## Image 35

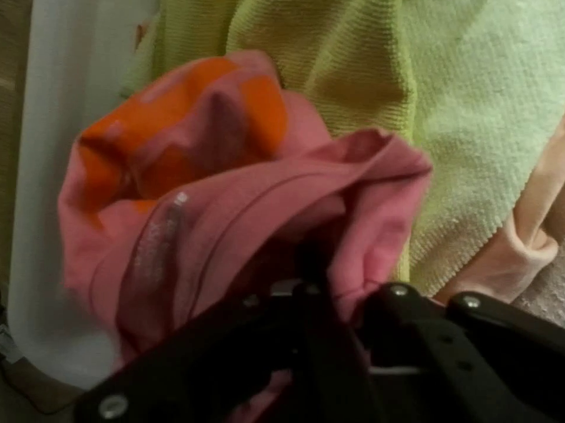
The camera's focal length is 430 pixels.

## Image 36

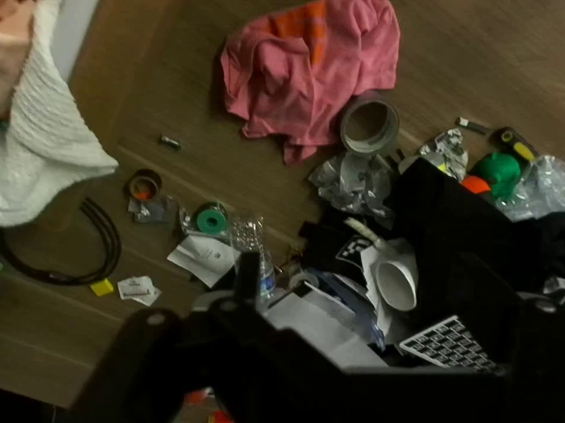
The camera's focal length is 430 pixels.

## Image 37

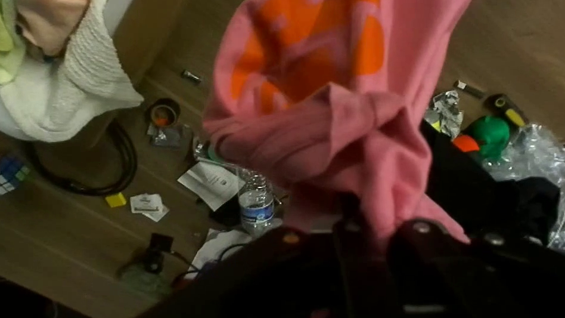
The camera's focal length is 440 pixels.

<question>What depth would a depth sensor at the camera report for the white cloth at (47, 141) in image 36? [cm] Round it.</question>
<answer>28</answer>
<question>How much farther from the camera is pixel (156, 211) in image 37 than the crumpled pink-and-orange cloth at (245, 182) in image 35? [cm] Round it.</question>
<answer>80</answer>
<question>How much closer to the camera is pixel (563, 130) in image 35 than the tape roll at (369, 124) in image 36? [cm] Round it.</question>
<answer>50</answer>
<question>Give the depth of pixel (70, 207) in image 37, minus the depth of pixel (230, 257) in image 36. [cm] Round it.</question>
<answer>16</answer>
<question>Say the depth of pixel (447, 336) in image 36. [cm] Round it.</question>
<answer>78</answer>
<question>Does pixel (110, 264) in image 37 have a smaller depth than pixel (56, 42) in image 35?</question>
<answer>no</answer>
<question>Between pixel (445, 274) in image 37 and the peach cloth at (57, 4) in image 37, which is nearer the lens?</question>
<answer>pixel (445, 274) in image 37</answer>
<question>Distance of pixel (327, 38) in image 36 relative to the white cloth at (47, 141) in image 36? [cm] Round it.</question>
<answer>41</answer>
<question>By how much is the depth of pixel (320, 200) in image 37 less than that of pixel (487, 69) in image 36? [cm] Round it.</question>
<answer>50</answer>
